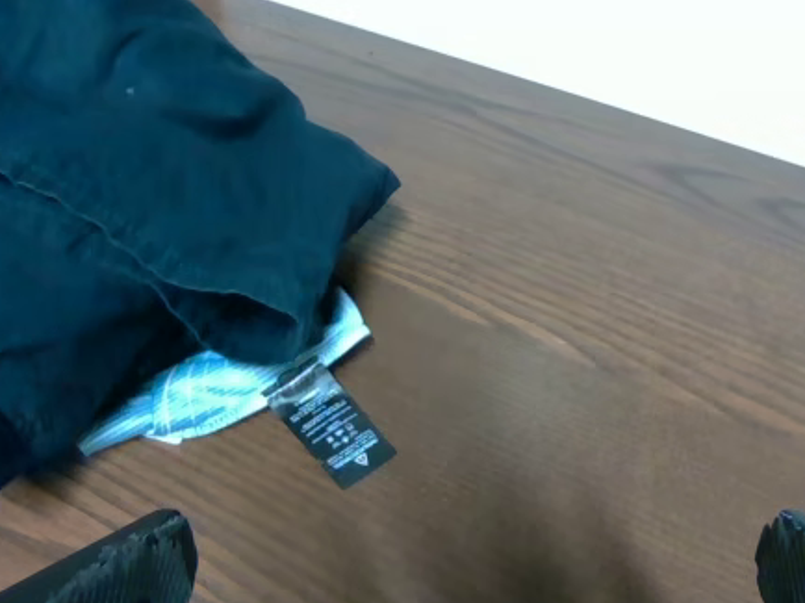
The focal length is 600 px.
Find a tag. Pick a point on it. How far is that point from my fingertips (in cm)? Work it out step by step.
Where the fingertips would meet: pixel (474, 545), depth ≈ 9.5 cm
Tag: pixel (334, 433), depth ≈ 26.7 cm
Forward = object depth - fingertip depth = 26.7 - 9.5 = 17.2 cm
Right of the fingertips ≈ -6.4 cm
Down from the fingertips ≈ 1.1 cm
Total distance = √(forward² + right² + down²) = √(17.2² + (-6.4)² + 1.1²) = 18.4 cm
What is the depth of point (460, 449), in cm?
27.3
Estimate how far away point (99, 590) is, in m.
0.072
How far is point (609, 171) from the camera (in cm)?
48.4
